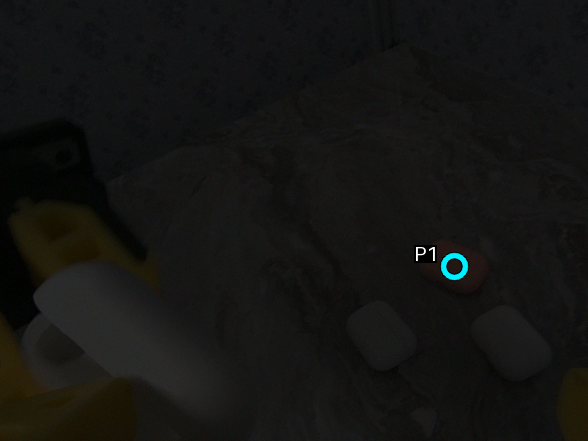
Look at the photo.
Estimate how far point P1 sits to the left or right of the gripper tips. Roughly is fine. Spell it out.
ten centimetres right
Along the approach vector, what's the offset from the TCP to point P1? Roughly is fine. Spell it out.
twenty-eight centimetres
